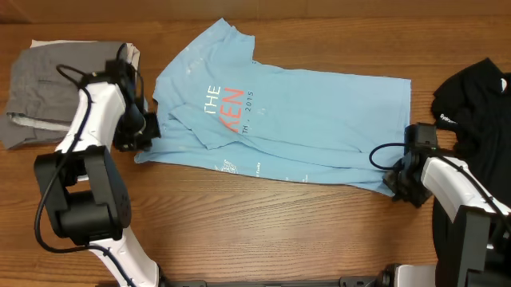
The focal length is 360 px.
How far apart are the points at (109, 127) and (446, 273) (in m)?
0.526
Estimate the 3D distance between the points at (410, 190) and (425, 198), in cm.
5.6
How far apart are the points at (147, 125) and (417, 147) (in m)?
0.558
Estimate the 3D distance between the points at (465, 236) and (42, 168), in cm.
53.7
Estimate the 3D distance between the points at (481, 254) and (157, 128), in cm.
63.1
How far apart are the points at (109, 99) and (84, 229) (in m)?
0.213
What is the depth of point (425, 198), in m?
0.799
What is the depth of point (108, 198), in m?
0.485
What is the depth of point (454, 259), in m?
0.460
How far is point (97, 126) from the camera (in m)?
0.532
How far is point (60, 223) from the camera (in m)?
0.488
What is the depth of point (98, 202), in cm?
48.5
